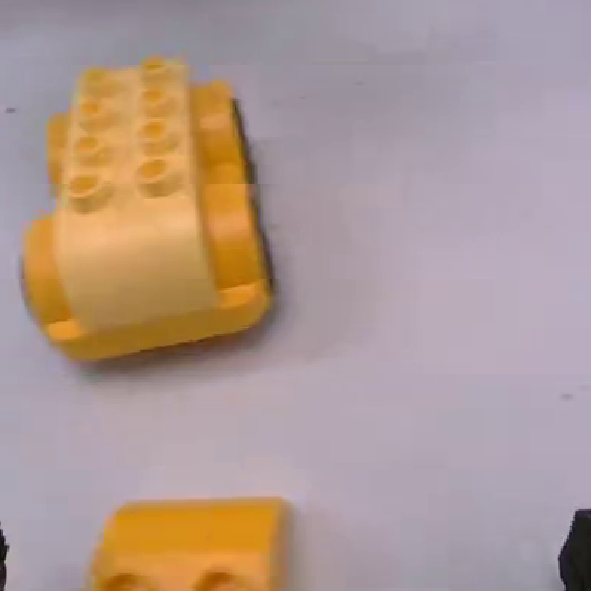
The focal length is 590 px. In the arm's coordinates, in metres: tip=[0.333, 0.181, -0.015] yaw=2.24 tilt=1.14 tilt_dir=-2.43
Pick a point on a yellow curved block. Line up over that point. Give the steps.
Yellow curved block: at (144, 260)
Where the gripper would land: (297, 578)
Error right in the picture ≈ -0.031 m
Error up in the picture ≈ 0.063 m
Picture right, in the arm's axes = (cos(yaw), sin(yaw)) = (cos(2.24), sin(2.24)) = (-0.620, 0.784)
Picture up, in the arm's axes = (-sin(yaw), cos(yaw)) = (-0.784, -0.620)
Move = error right × picture right + error up × picture up = -0.031 × (-0.620, 0.784) + 0.063 × (-0.784, -0.620) = (-0.030, -0.063) m
Goal = tip + move = (0.333, 0.181) + (-0.030, -0.063) = (0.303, 0.118) m
Distance to move = √((-0.030)² + (-0.063)²) = 0.070 m
Lined up before moving (within 0.02 m)? 0.070 ≥ 0.02, so no
